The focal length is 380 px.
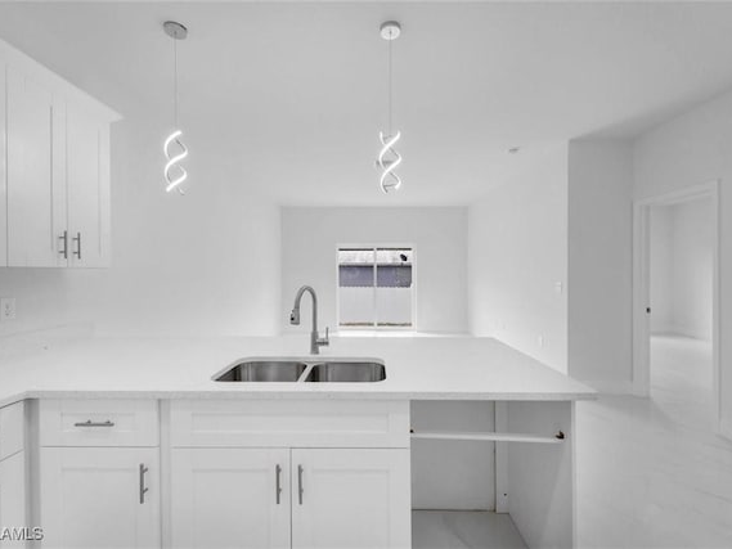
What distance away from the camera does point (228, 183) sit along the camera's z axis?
15.6 feet

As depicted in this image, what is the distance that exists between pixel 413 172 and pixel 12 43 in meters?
3.81

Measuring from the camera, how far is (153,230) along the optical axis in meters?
3.23

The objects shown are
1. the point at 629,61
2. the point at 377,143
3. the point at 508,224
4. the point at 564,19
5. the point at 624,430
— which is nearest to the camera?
the point at 564,19

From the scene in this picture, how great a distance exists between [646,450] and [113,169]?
4363mm

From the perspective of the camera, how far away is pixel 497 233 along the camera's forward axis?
5824mm

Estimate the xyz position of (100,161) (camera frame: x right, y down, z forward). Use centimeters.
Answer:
(-143, -61, 203)

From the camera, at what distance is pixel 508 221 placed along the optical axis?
537 centimetres

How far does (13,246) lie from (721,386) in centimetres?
444

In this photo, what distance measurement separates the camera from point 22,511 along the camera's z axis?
1349 millimetres

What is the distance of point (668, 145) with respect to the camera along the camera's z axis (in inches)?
134

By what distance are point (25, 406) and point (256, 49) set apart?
6.58ft

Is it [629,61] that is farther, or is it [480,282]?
[480,282]

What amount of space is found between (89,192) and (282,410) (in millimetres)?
1578

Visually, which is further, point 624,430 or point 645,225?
point 645,225

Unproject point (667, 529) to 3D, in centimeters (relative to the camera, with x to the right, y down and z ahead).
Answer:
(156, 132, 195)

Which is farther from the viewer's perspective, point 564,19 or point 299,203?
point 299,203

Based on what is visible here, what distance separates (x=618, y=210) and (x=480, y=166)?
5.16 ft

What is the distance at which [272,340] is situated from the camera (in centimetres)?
236

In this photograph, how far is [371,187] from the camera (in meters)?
5.64

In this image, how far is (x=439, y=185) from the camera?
5635 millimetres

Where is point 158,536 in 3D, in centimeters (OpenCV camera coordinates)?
(-76, 96, 137)

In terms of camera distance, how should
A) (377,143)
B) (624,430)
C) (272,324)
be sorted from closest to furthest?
(624,430) < (377,143) < (272,324)
